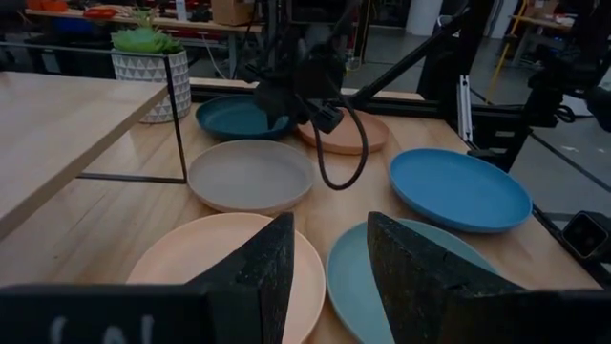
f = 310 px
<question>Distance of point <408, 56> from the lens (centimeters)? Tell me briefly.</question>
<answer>About 68.3 centimetres from the camera.</answer>
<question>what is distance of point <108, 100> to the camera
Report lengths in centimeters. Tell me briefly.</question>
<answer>31.5 centimetres.</answer>
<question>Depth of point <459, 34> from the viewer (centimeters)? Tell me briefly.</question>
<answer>Its depth is about 65.4 centimetres.</answer>
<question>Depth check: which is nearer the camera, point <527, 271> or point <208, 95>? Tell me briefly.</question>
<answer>I'd say point <527, 271>.</answer>
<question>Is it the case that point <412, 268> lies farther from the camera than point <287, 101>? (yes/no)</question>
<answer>no</answer>
